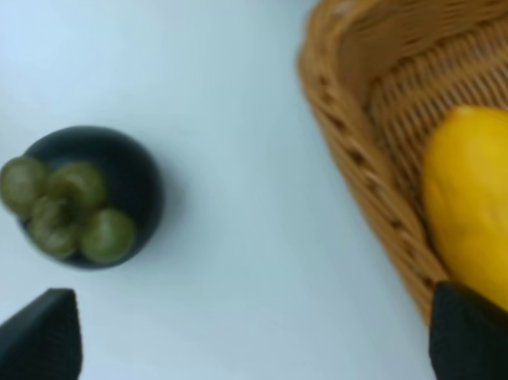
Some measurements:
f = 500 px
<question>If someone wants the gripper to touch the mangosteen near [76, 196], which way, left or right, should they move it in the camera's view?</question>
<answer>Left.</answer>
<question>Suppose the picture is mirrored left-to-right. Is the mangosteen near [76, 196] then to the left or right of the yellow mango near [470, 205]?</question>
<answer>Right.</answer>
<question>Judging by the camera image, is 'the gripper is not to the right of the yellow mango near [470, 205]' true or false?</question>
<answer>True.</answer>
